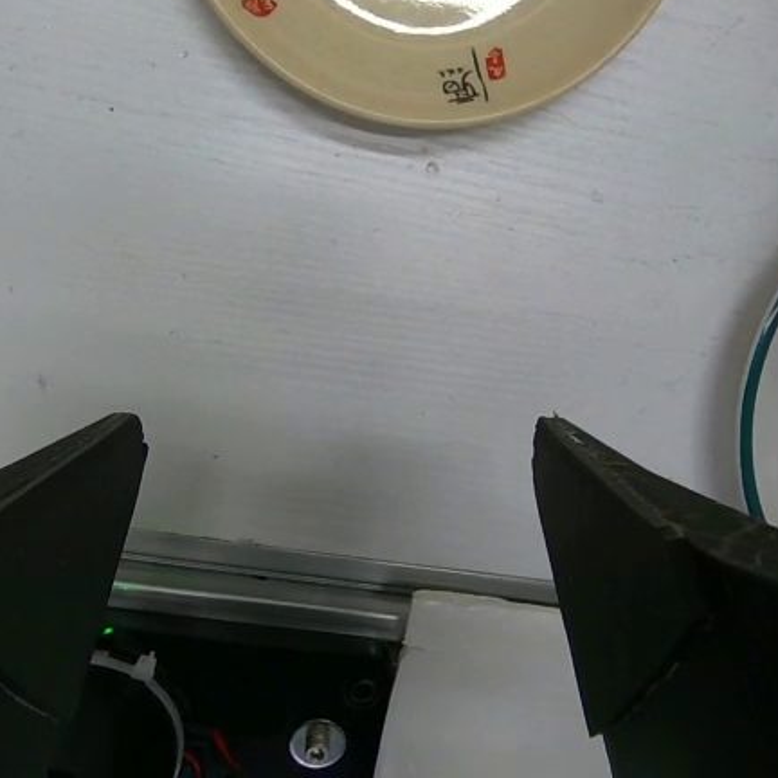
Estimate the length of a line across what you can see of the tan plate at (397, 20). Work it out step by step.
Actual size ≈ 11.8 cm
Edge pixels: (224, 20), (645, 20)
Size in pixels = 645 − 224 = 421 px
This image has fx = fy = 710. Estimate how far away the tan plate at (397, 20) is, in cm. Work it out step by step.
Distance = focal length × actual size / size in pixels = 710 × 11.8 / 421 = 19.9 cm
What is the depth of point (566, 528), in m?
0.126
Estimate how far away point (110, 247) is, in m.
0.216
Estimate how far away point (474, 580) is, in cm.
24.7
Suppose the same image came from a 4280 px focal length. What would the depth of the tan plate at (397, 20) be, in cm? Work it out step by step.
Distance = focal length × actual size / size in pixels = 4280 × 11.8 / 421 = 120.0 cm
